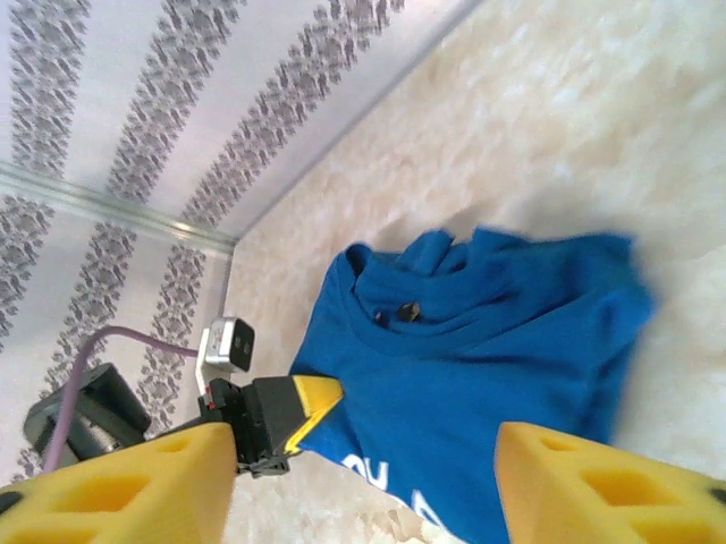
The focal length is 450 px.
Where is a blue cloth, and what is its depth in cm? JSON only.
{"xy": [525, 329], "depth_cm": 24.0}
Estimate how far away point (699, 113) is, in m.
0.22
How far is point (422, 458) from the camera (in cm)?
26.1
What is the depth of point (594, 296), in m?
0.22
